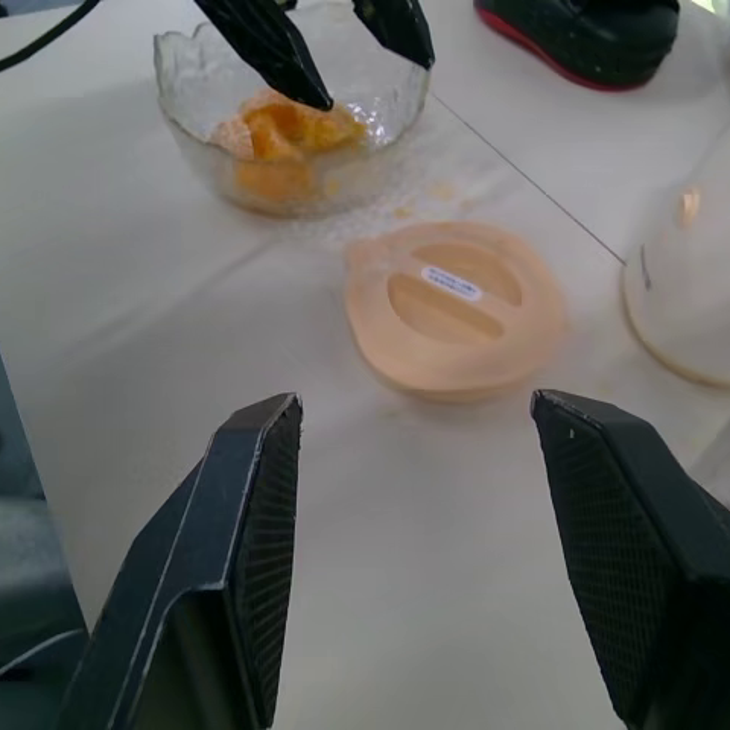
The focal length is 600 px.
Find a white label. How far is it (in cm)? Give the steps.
Position in the image: (438, 277)
Edges: (423, 271), (482, 297)
Size in the image = √((482 − 423)² + (297 − 271)²) = 64 px
Real size ≈ 3.8 cm
Distance = focal length × real size ÷ size in the image = 600 × 3.8 ÷ 64 = 35.6 cm
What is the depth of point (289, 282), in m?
0.383
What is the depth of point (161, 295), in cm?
37.0
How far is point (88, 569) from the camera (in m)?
0.278
